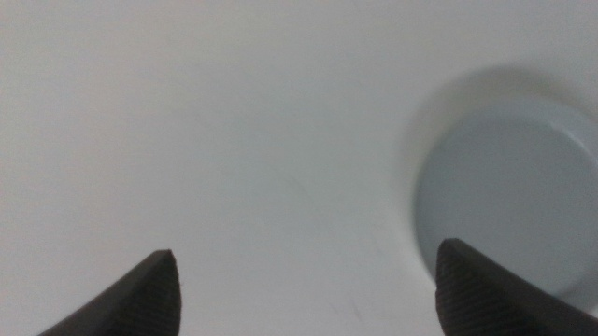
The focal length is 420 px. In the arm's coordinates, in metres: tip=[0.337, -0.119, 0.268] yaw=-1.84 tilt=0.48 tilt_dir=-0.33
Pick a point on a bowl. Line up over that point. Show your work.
Bowl: pixel (509, 202)
Spot straight below the gripper: (300, 231)
Gap right in the picture ~ 0.174 m
Gap up in the picture ~ 0.017 m
Picture right, in the arm's axes = (cos(yaw), sin(yaw)) = (cos(-1.84), sin(-1.84)) = (-0.266, -0.964)
Picture up, in the arm's axes = (-sin(yaw), cos(yaw)) = (0.964, -0.266)
Move = gap right * picture right + gap up * picture up = 0.174 * (-0.266, -0.964) + 0.017 * (0.964, -0.266) = (-0.030, -0.172) m
New position = tip + move = (0.337, -0.119) + (-0.030, -0.172) = (0.307, -0.291) m
Length of the move = sqrt((-0.030)**2 + (-0.172)**2) = 0.175 m
Lined up to begin with (within 0.02 m)? 0.175 >= 0.02, so no
